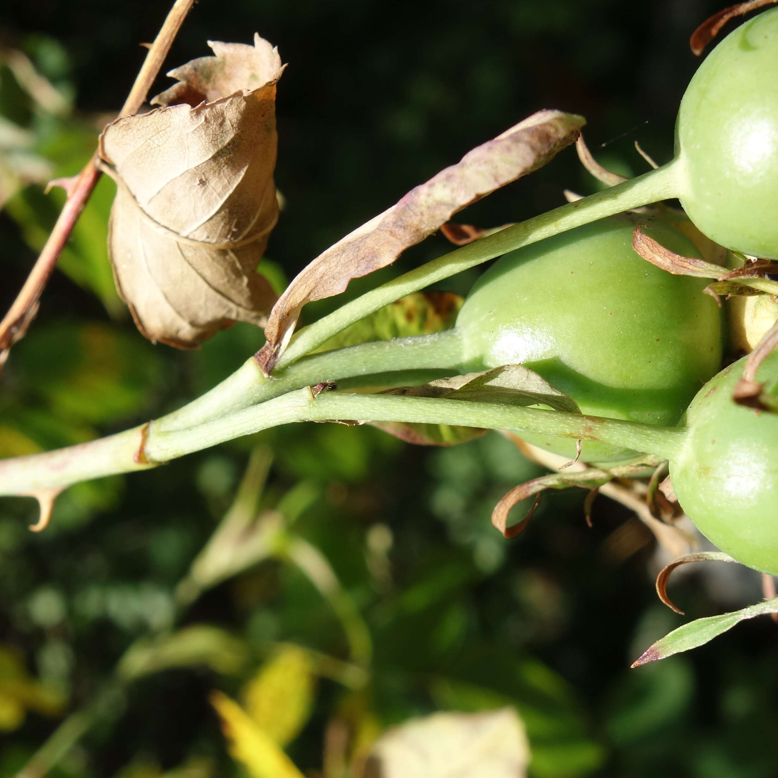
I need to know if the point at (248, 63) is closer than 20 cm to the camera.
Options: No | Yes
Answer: Yes
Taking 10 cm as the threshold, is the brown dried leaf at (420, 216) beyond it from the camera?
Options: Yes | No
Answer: No
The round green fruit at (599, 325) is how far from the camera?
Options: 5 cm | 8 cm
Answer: 8 cm
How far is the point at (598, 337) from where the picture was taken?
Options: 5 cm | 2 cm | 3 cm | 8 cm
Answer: 8 cm
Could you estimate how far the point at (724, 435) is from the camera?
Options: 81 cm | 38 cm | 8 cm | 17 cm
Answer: 8 cm
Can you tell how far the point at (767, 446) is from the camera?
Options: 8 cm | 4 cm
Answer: 8 cm
